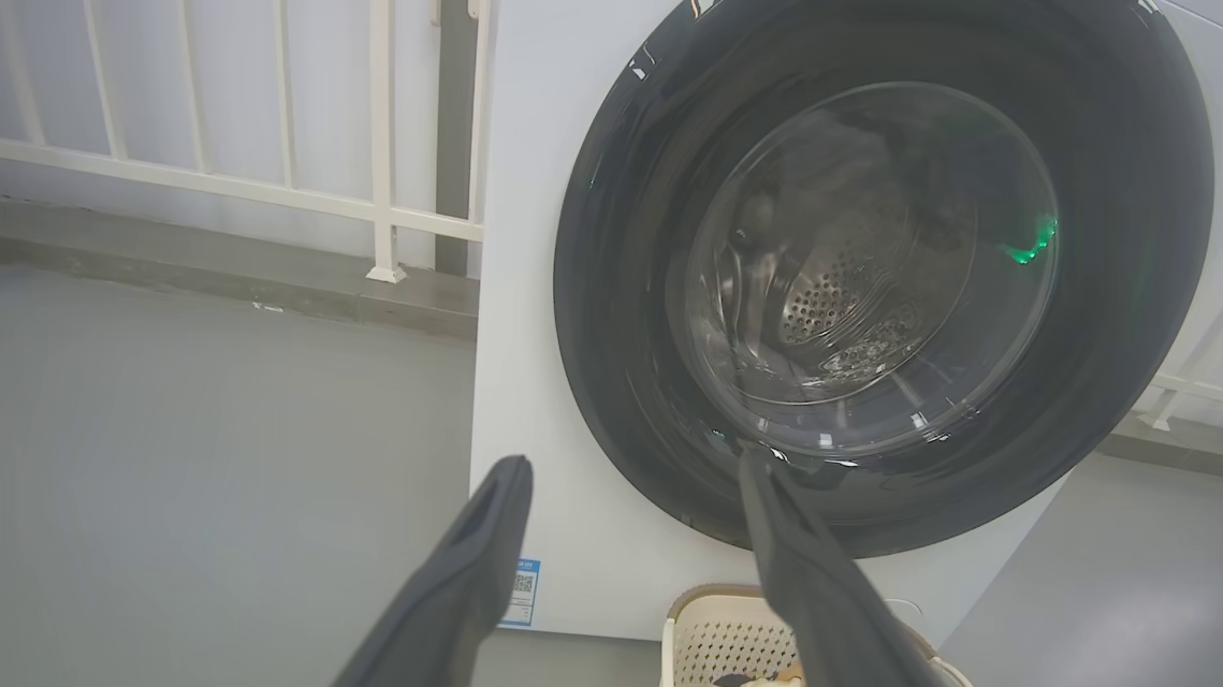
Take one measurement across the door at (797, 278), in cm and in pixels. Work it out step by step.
Physical span ≈ 47.3 cm
Opposite edges: (553, 278), (1197, 278)
Span in the image = 1197 - 553 = 644 px
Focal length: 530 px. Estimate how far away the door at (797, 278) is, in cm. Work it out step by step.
Distance = focal length · physical span / span in the image = 530 · 47.3 / 644 = 38.9 cm
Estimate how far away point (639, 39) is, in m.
0.327
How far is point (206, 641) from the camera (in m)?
0.527
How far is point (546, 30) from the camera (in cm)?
32.1
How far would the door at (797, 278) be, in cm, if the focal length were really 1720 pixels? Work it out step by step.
Distance = focal length · physical span / span in the image = 1720 · 47.3 / 644 = 126.3 cm
